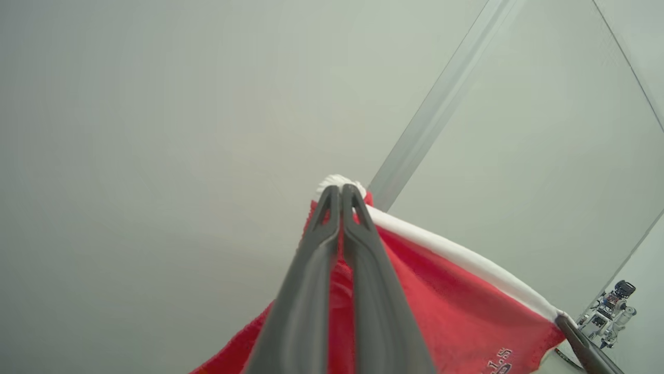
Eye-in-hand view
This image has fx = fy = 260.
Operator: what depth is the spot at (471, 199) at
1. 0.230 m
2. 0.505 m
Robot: 2
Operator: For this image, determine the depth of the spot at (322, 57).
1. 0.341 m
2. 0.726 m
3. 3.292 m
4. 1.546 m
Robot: 1
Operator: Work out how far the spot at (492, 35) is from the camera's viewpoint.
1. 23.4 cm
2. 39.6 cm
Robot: 2
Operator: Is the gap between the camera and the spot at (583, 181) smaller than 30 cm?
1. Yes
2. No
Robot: 2
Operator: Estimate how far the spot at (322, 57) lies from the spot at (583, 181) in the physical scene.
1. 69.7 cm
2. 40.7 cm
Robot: 1
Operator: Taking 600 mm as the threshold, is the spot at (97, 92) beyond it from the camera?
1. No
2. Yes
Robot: 1
